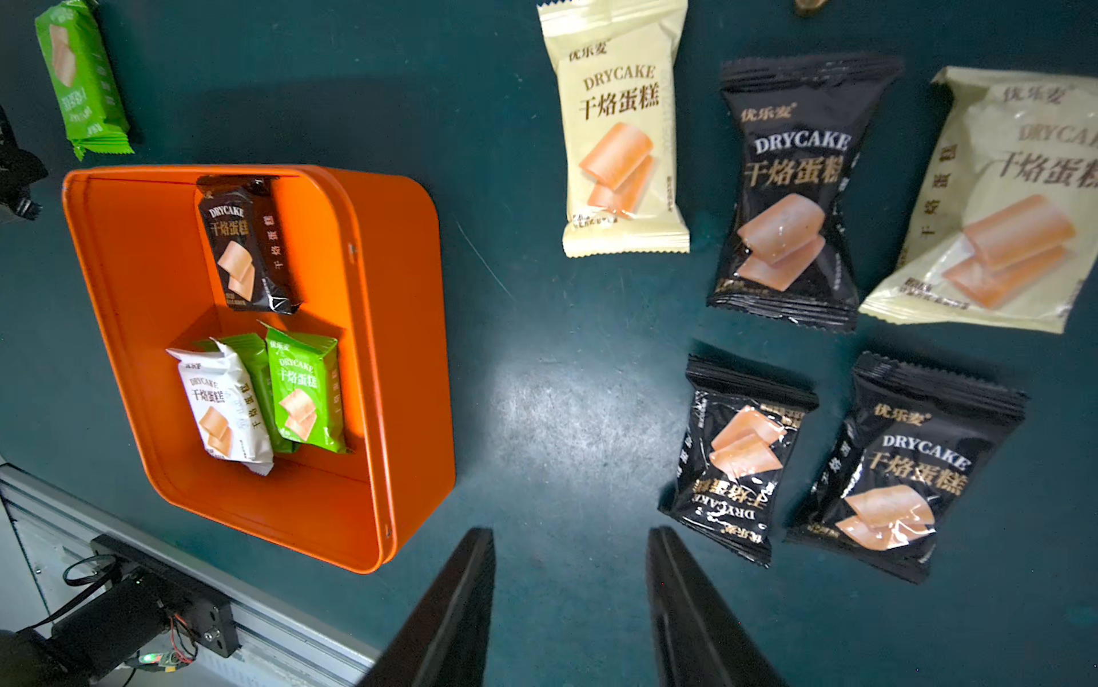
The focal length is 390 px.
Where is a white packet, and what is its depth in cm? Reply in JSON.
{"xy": [215, 378], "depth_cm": 23.8}
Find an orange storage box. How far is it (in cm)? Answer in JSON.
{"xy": [341, 506], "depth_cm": 24.5}
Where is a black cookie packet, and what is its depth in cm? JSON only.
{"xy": [928, 421], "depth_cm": 14.3}
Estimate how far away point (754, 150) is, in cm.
13.3
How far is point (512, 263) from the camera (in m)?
0.20
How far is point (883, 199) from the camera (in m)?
0.14
